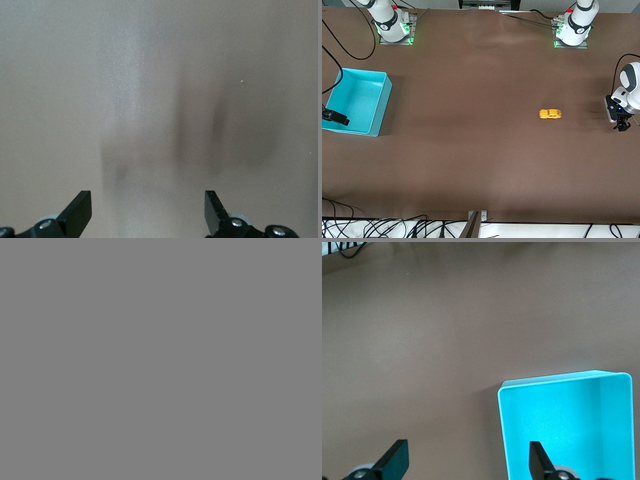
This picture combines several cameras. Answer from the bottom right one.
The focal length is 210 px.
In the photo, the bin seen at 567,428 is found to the right of the gripper.
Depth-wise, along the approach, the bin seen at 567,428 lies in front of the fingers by 299 mm.
